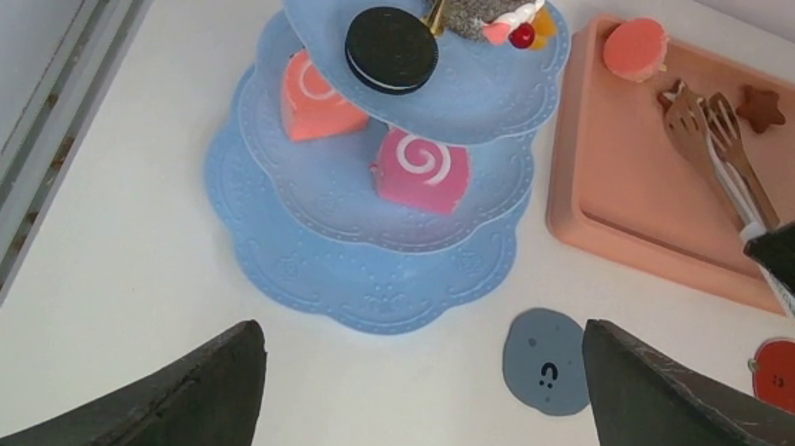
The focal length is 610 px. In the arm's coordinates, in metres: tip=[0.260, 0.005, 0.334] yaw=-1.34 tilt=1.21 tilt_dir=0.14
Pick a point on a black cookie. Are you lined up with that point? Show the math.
Black cookie: pixel (391, 52)
Going straight down, the gripper lands at: (322, 421)
Error right in the picture ≈ 0.009 m
Error up in the picture ≈ 0.160 m
Picture right, in the arm's axes = (cos(yaw), sin(yaw)) = (cos(-1.34), sin(-1.34)) = (0.229, -0.973)
Picture up, in the arm's axes = (-sin(yaw), cos(yaw)) = (0.973, 0.229)
Move = error right × picture right + error up × picture up = 0.009 × (0.229, -0.973) + 0.160 × (0.973, 0.229) = (0.158, 0.028) m
Goal = tip + move = (0.260, 0.005) + (0.158, 0.028) = (0.418, 0.033) m
Length of the move = √(0.158² + 0.028²) = 0.160 m
Lined up (within 0.02 m)? 0.160 ≥ 0.02, so no
